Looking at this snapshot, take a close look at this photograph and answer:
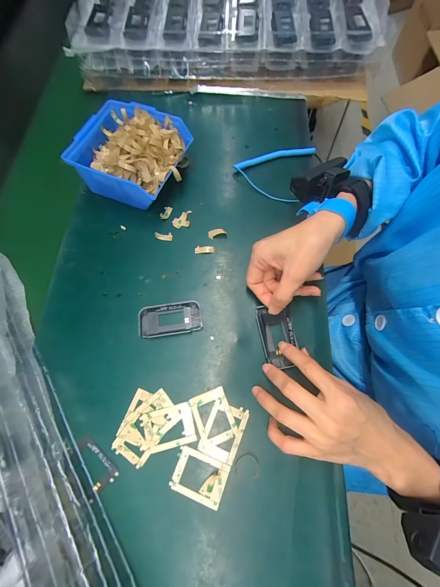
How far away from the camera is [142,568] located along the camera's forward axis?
0.797 ft

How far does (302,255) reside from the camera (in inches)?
10.71

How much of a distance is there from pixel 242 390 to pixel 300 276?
141mm

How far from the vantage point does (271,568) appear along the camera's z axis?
240 mm

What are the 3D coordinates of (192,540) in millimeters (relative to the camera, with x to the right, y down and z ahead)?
(-26, 235, 249)

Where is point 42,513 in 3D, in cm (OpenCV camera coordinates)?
(-15.3, 18.9, 22.4)

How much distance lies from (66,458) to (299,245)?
0.317m

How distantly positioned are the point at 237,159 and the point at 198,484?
43.2cm

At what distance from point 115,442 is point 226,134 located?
0.470m

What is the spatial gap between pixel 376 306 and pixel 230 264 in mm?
193

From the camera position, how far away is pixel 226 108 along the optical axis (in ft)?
1.534

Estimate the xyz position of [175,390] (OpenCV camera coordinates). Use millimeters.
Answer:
(-50, 109, 294)

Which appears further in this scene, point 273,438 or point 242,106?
point 242,106

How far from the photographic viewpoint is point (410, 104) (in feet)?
4.060

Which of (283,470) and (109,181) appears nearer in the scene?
(283,470)

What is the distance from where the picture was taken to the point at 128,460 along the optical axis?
10.65 inches

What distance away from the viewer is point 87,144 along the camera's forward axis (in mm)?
365

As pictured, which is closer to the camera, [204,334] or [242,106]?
[204,334]

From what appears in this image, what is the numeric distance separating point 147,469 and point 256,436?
116 mm

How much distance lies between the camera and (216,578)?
0.237m

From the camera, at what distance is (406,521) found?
20.8cm

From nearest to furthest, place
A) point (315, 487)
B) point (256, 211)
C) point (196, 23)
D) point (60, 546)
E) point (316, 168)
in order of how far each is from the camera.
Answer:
point (60, 546), point (315, 487), point (316, 168), point (256, 211), point (196, 23)

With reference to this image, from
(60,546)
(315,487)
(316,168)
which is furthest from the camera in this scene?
(316,168)
